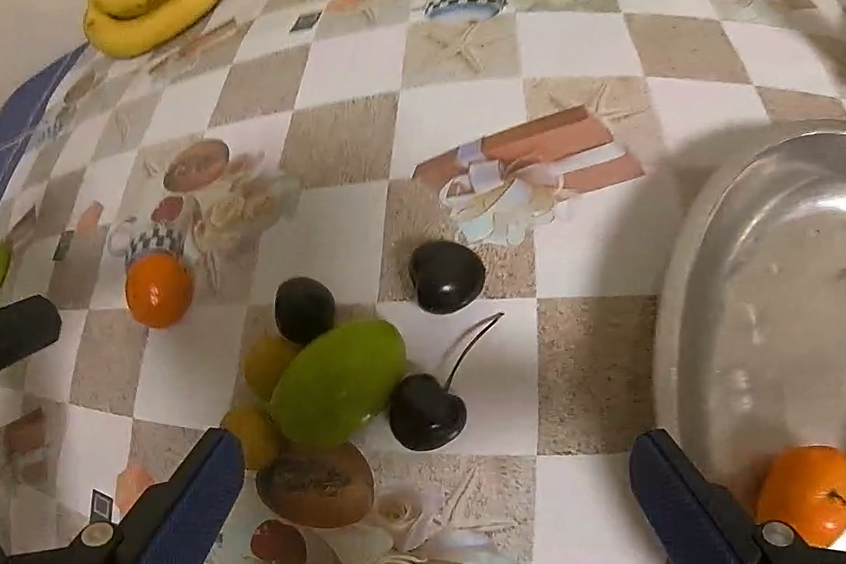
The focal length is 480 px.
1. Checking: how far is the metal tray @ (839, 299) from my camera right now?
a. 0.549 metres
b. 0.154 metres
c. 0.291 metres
b
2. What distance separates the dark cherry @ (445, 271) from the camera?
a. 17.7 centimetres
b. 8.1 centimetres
a
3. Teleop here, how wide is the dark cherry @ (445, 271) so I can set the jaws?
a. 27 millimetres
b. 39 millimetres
a
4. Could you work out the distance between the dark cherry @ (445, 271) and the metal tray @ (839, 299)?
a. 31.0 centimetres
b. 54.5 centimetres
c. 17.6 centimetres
c
